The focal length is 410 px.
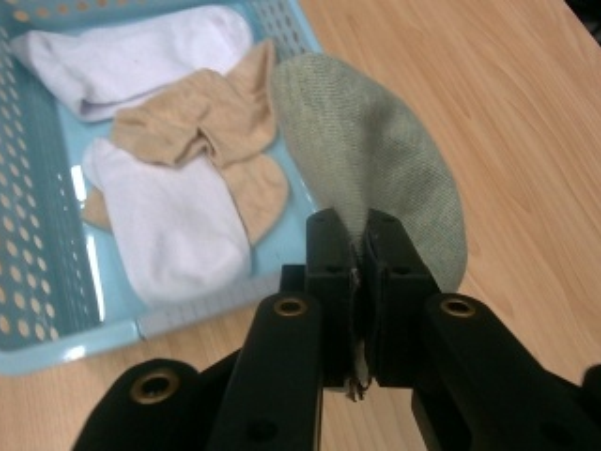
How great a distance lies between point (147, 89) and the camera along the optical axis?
0.32m

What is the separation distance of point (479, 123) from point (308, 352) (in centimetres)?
35.9

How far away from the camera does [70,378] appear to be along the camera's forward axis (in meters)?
0.25

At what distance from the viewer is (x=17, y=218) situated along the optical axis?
0.24 m

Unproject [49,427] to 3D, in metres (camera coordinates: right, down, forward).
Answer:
(-0.146, 0.118, 0.239)

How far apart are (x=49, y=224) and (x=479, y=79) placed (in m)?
0.38

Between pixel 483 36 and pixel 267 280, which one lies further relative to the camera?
pixel 483 36

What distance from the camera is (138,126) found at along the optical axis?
0.995 ft

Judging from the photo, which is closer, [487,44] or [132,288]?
[132,288]

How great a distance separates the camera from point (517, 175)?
344 mm

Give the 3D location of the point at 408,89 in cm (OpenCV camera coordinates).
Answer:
(9.8, -12.3, 36.6)

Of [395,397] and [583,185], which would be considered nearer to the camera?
[395,397]

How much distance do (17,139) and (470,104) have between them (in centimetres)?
36.0

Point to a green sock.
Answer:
(372,170)

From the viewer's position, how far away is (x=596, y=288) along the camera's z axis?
312 millimetres

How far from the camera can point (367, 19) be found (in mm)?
393

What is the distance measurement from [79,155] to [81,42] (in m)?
0.10

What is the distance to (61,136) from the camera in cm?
30.9
